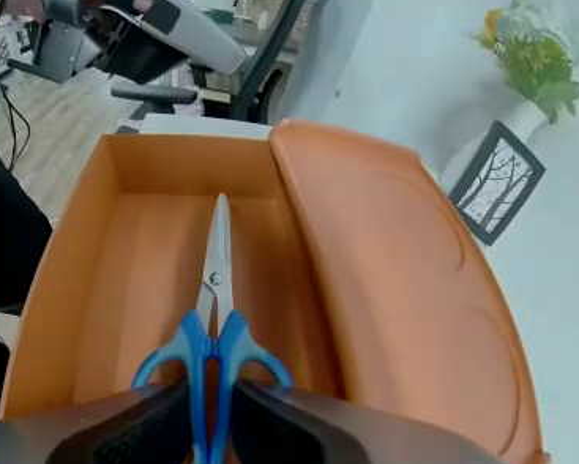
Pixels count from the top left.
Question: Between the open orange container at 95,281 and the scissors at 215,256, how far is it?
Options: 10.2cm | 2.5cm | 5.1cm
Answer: 10.2cm

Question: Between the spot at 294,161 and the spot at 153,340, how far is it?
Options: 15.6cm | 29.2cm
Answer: 15.6cm

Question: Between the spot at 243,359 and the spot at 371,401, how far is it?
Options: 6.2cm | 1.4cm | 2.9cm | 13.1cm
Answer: 6.2cm

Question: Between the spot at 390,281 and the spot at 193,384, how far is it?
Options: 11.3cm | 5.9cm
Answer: 11.3cm

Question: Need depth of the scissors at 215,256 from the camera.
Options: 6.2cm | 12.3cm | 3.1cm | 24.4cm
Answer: 12.3cm

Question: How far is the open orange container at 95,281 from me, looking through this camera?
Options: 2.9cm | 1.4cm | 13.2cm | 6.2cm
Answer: 13.2cm

